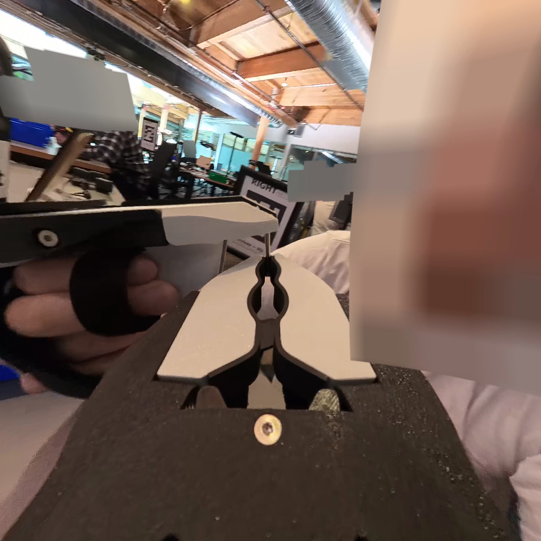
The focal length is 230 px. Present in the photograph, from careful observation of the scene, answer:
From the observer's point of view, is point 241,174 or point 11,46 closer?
point 241,174

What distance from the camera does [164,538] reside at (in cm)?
3.6

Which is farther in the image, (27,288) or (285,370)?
(27,288)

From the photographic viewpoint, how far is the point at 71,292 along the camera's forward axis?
91 mm

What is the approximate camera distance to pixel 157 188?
205.6 cm

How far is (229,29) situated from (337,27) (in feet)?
8.13

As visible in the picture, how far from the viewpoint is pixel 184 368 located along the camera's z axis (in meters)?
0.07

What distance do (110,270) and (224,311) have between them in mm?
51

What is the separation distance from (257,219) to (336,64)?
404.5 centimetres

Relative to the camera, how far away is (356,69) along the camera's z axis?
2.89 metres

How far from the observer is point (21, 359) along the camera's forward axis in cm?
10.1

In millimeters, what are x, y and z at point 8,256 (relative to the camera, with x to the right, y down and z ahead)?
(-90, -5, 78)

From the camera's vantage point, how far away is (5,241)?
3.00 inches

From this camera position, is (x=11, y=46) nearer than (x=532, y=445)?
No

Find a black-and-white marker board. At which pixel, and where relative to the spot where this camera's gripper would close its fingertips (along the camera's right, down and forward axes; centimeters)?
[263,190], offset (-2.2, -26.3, 62.4)

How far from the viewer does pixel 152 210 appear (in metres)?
0.09

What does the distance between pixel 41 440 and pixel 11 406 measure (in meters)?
0.06

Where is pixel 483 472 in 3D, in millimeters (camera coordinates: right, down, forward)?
(237, 224, 252)
